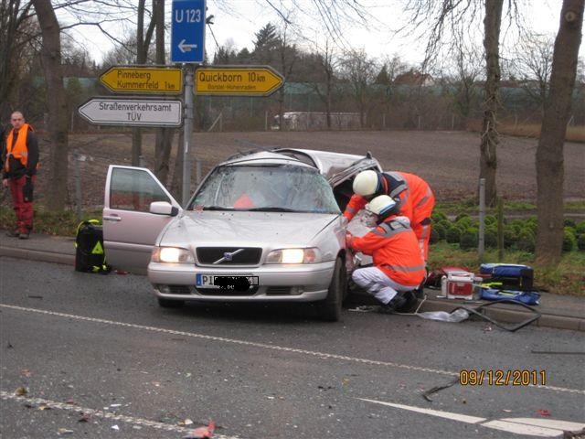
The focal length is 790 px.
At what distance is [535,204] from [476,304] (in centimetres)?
1508

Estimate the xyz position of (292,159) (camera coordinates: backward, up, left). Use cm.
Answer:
(-964, 73, -1)

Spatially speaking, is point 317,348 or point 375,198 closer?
point 317,348

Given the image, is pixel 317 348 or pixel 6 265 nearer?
pixel 317 348

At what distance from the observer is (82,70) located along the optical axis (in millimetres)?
29016

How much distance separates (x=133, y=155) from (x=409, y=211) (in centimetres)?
1139

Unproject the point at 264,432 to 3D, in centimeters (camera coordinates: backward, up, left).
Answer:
(-461, -124, 16)

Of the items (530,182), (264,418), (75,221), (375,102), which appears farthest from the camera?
(375,102)

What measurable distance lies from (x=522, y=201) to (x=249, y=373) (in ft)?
65.9

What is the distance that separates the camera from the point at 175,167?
1722cm

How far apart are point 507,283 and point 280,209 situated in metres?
2.81

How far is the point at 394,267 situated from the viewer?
8406 mm

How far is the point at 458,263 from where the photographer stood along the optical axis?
11320 millimetres

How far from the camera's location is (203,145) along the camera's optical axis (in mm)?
39062

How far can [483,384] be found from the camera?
5.90m

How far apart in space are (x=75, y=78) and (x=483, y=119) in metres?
17.6

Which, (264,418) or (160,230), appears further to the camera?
(160,230)

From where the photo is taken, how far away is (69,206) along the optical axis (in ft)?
55.4

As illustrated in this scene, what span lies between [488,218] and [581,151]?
31.6m

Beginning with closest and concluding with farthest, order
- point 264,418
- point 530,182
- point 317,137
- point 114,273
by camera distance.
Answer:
point 264,418, point 114,273, point 530,182, point 317,137

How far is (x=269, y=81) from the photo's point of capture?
11.0 metres

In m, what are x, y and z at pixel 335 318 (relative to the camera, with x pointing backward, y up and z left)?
(-7.95, -1.00, -0.44)

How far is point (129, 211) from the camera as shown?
9633 millimetres
